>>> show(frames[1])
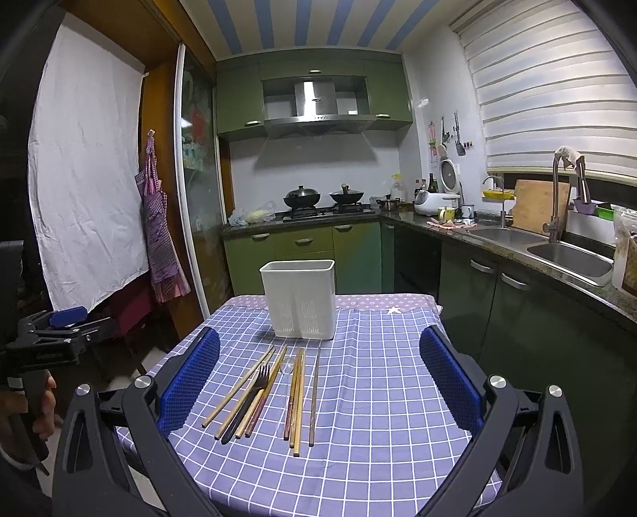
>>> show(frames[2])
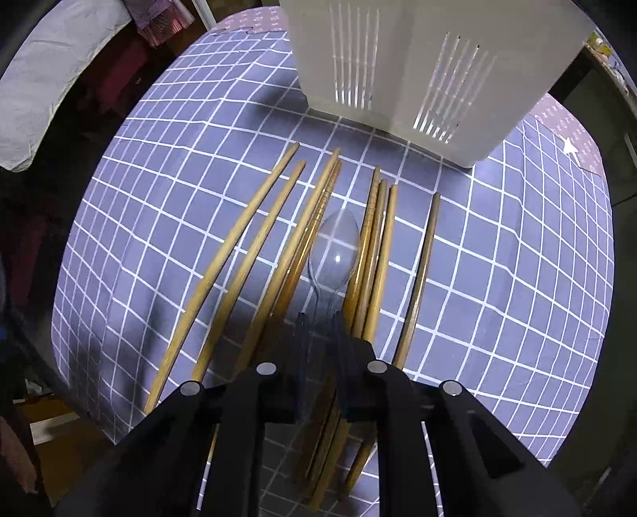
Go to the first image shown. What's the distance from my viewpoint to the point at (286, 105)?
Looks like 2.08 m.
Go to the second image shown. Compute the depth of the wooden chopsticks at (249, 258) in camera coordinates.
0.16 m.
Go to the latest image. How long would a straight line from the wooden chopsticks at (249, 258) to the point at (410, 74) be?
Somewhere around 0.15 m.
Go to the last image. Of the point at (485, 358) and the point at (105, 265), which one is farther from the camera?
I'd go with the point at (105, 265).
